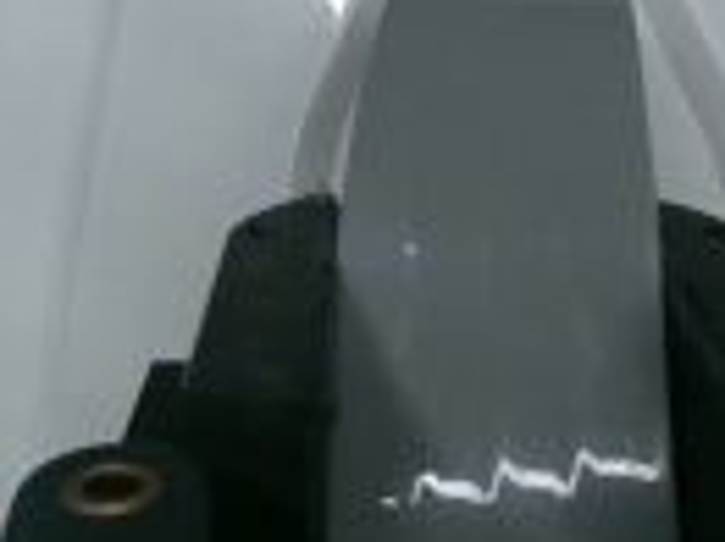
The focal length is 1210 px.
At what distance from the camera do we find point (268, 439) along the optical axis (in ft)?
0.242

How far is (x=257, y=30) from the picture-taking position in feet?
0.459

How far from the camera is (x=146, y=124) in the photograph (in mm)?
134

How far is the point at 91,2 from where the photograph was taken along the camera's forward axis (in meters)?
0.144

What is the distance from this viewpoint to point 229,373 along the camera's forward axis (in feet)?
0.247

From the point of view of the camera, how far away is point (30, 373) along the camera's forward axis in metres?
0.115

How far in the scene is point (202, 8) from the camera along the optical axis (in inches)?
5.61
